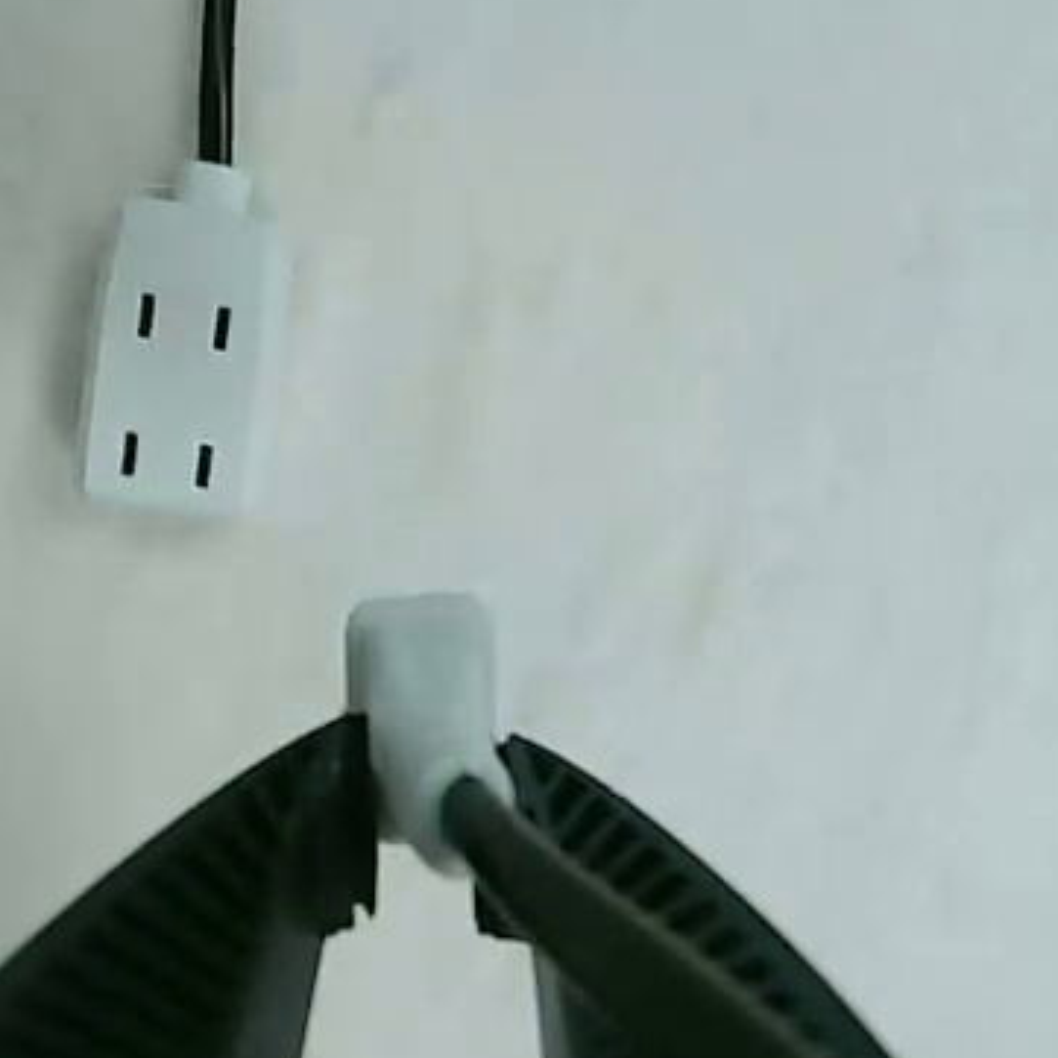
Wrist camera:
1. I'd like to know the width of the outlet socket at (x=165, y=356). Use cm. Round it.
Close to 3 centimeters.
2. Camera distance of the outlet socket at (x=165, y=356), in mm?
That's 227 millimeters.
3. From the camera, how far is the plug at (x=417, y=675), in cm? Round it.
Roughly 14 centimeters from the viewpoint.
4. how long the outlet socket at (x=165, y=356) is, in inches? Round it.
It comes to about 2 inches.
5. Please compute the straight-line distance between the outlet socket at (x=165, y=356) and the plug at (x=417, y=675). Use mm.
Roughly 113 millimeters in a straight line.
